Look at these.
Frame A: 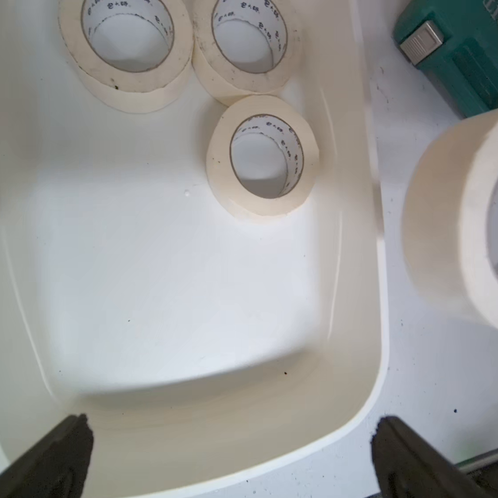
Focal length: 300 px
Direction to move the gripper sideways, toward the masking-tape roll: right.
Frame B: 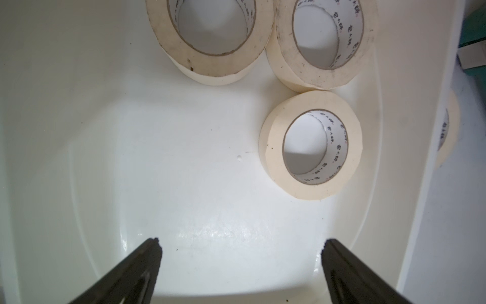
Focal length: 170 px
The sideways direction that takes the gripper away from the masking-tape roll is left.
